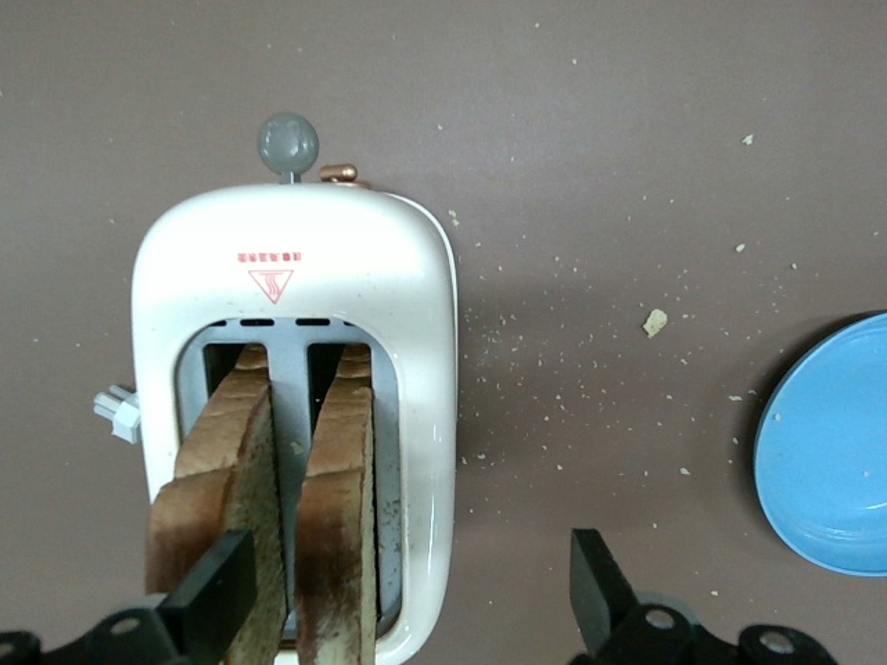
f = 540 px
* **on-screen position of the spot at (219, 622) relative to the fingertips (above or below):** Below.
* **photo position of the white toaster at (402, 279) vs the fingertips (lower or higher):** Higher.
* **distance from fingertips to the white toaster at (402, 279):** 9.4 cm.
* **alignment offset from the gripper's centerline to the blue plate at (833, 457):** Right by 29.1 cm, down by 4.4 cm.
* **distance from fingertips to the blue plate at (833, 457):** 36.9 cm.
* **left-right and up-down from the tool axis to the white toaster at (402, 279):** Left by 0.7 cm, up by 8.1 cm.
